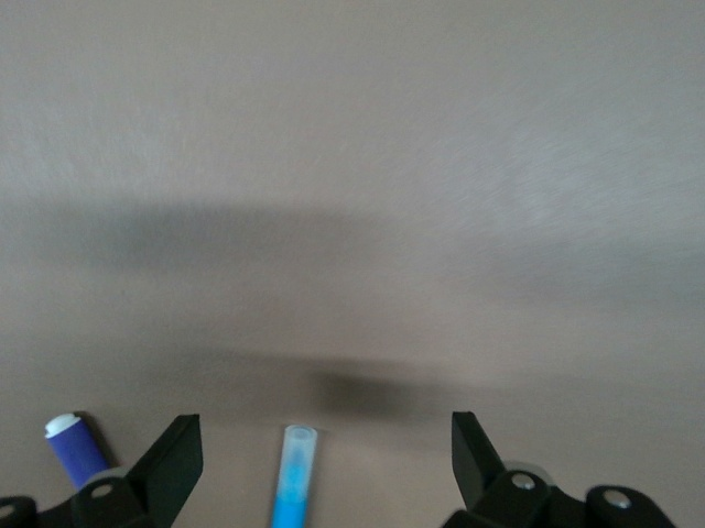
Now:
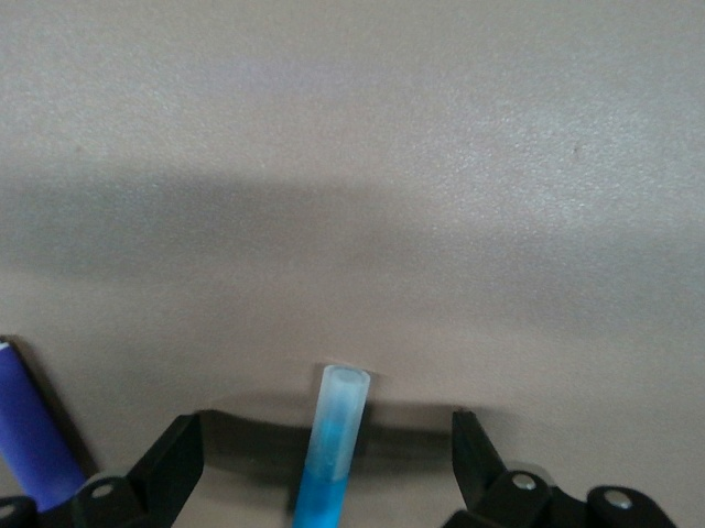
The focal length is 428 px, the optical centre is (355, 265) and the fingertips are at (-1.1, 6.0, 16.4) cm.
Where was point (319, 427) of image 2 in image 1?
[284, 468]
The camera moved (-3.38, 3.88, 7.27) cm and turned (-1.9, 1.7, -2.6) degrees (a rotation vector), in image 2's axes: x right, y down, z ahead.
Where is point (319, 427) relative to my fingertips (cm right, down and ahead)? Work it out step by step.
Match in image 1: (284, 468)
Lens distortion: small
Without the rotation = (284, 468) rotated by (1.9, -1.7, 2.6) degrees = (263, 448)
Disparity in x = 263 − 319 = -56 px
Pixels from centre = 263 − 355 = -92 px
Depth = (focal length × move right − pixels from centre × move ahead) ÷ disparity = (428 × (-3.38) − (-92) × 7.27) ÷ (-56) = (-1446.64 − (-668.84)) ÷ (-56) = -777.8 ÷ (-56) = 13.9 cm
Right of the camera = (x − centre x) × depth ÷ focal length = (319 − 355) × 13.9 ÷ 428 = -1.2 cm
Down from the camera = (y − centre y) × depth ÷ focal length = (427 − 265) × 13.9 ÷ 428 = 5.3 cm
From the fingertips = (right, down, depth) − fingertips = (-1.2, 5.3, 13.9) − (-1.1, 6.0, 16.4) = (-0.1, -0.7, -2.5) cm
Between the fingers? yes
